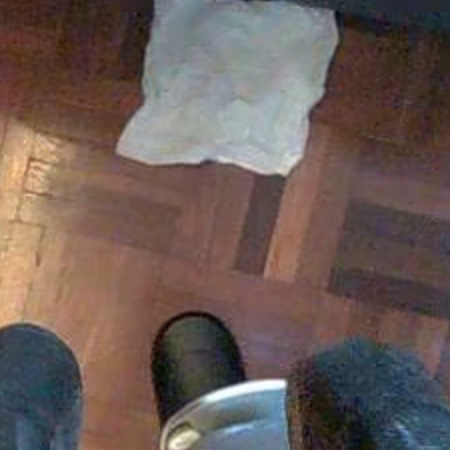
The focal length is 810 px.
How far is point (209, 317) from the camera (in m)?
0.653
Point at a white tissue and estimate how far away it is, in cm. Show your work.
Position in the image: (233, 81)
Endpoints: (145, 64), (312, 105)
Size in the image = √((312 − 145)² + (105 − 64)²) = 172 px
Actual size ≈ 13.7 cm
Depth = focal length × actual size / size in the image = 810 × 13.7 / 172 = 64.5 cm
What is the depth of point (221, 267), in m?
0.656
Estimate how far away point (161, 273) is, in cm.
66.0
